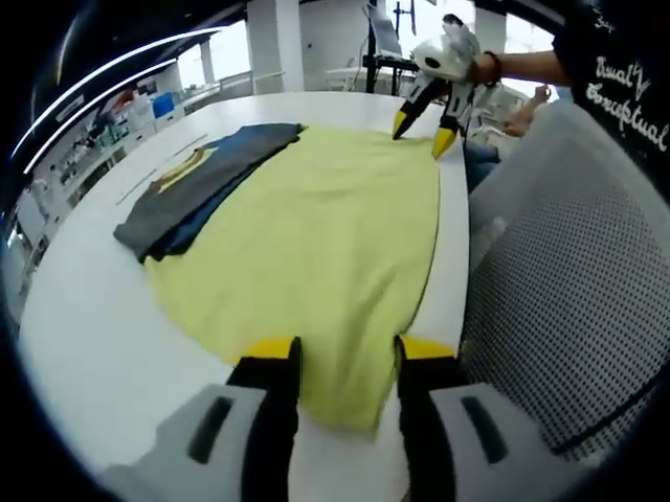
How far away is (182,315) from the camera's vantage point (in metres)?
0.14

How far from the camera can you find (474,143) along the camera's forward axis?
77.1 centimetres

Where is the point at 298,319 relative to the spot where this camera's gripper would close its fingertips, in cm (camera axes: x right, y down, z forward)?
(-2.7, -0.5, 1.3)

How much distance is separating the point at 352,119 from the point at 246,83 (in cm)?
256.4

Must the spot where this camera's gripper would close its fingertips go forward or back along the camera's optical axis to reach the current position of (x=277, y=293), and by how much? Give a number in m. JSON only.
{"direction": "forward", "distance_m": 0.026}

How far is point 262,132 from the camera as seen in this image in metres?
0.35

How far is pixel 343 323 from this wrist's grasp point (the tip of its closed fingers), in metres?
0.01

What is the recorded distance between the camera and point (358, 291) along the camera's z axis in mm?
151

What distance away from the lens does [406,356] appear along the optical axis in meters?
0.09

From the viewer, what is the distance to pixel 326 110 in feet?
1.50

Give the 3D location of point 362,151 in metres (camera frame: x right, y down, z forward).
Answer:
(0.025, -0.136, 0.287)

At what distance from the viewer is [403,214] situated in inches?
7.87

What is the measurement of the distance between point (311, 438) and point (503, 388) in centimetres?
12.7

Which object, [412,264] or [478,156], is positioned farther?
[478,156]

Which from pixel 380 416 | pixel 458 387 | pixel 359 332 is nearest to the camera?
pixel 458 387

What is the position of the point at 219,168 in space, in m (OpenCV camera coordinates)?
(-0.180, -0.116, 0.269)

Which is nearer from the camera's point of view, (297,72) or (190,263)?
(190,263)

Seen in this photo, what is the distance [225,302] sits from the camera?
14.4 centimetres

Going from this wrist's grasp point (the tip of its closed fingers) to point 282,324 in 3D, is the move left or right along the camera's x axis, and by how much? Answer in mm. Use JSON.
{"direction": "left", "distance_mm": 38}

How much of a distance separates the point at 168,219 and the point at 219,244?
9.5cm

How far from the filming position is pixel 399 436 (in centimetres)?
8.8

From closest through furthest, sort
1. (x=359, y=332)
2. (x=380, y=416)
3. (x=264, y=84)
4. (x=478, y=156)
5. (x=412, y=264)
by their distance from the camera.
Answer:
(x=380, y=416), (x=359, y=332), (x=412, y=264), (x=478, y=156), (x=264, y=84)

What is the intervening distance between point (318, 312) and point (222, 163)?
10.84 inches

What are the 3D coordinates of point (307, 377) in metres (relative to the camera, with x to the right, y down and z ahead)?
(-0.022, 0.074, 0.113)

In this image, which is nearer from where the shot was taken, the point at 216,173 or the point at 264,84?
the point at 216,173

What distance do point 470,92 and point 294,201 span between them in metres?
0.28

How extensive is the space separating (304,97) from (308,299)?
703 millimetres
